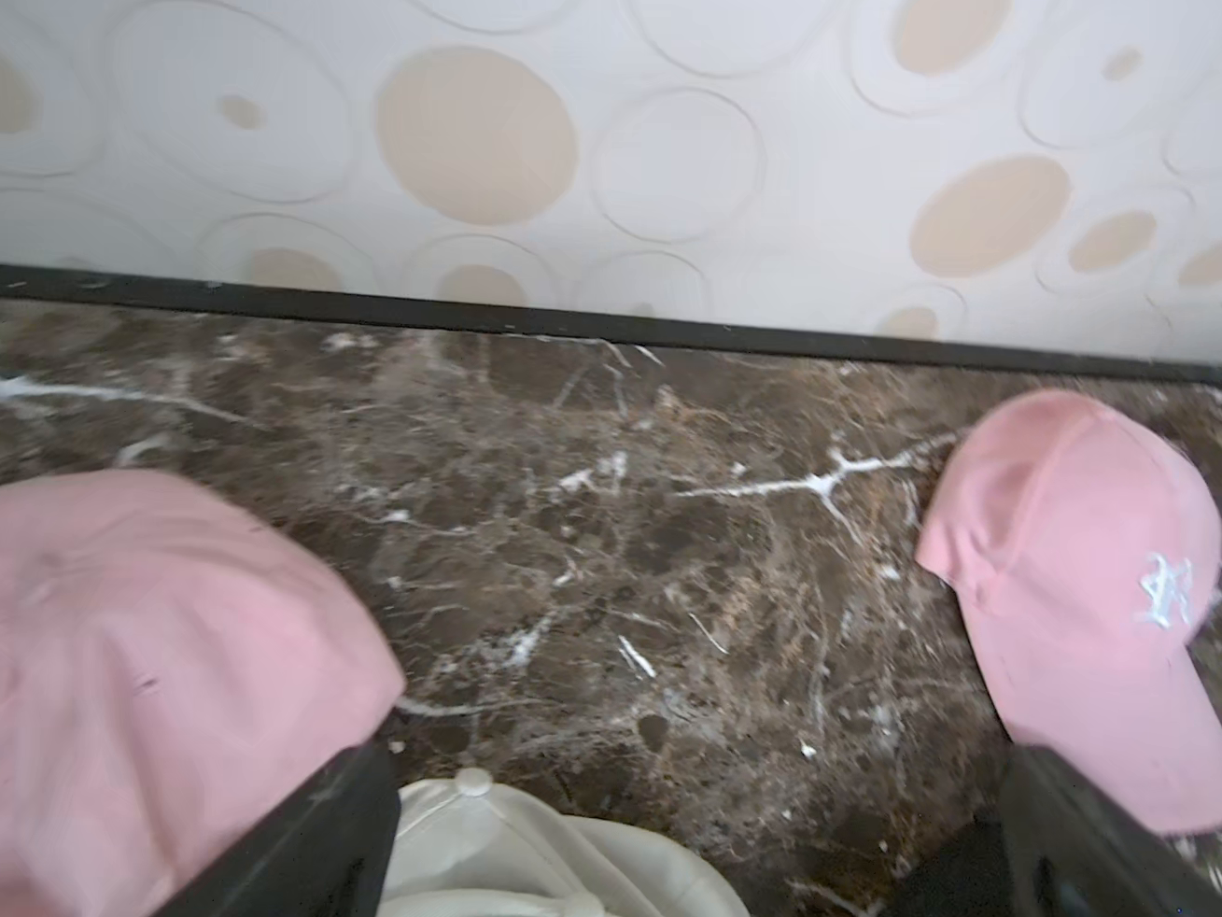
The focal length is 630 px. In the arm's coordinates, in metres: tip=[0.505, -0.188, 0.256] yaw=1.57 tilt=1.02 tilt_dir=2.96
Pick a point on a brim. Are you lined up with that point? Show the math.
Brim: pixel (1127, 718)
Going straight down, the gripper lands at: (551, 799)
Error right in the image ~ 0.317 m
Error up in the image ~ 0.037 m
Image right, in the arm's axes = (cos(yaw), sin(yaw)) = (cos(1.57), sin(1.57)) = (0.001, 1.000)
Image up, in the arm's axes = (-sin(yaw), cos(yaw)) = (-1.000, 0.001)
Move = error right * image right + error up * image up = 0.317 * (0.001, 1.000) + 0.037 * (-1.000, 0.001) = (-0.037, 0.317) m
New position = tip + move = (0.505, -0.188) + (-0.037, 0.317) = (0.468, 0.129) m
Distance to move = sqrt((-0.037)**2 + 0.317**2) = 0.319 m
Lined up (within 0.02 m)? 0.319 >= 0.02, so no
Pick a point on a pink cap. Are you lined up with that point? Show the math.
Pink cap: pixel (1071, 540)
Going straight down, the gripper lands at: (551, 799)
Error right in the image ~ 0.276 m
Error up in the image ~ 0.122 m
Image right, in the arm's axes = (cos(yaw), sin(yaw)) = (cos(1.57), sin(1.57)) = (0.001, 1.000)
Image up, in the arm's axes = (-sin(yaw), cos(yaw)) = (-1.000, 0.001)
Move = error right * image right + error up * image up = 0.276 * (0.001, 1.000) + 0.122 * (-1.000, 0.001) = (-0.122, 0.276) m
New position = tip + move = (0.505, -0.188) + (-0.122, 0.276) = (0.383, 0.088) m
Distance to move = sqrt((-0.122)**2 + 0.276**2) = 0.302 m
Lined up (within 0.02 m)? 0.302 >= 0.02, so no
